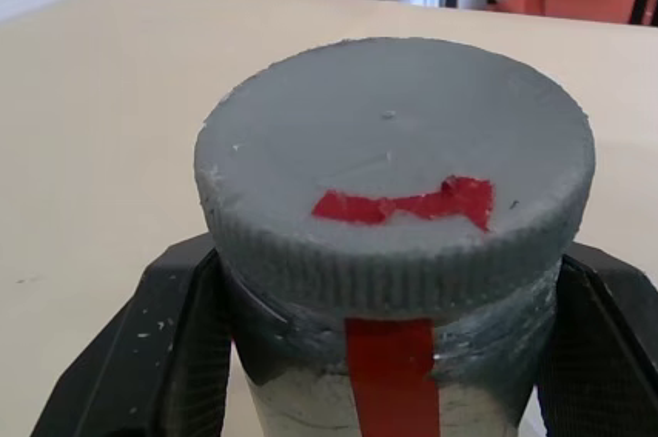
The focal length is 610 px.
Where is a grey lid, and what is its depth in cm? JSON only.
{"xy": [382, 116], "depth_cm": 7.5}
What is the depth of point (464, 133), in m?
0.07
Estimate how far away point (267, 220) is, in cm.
6.1
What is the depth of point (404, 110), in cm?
7.6
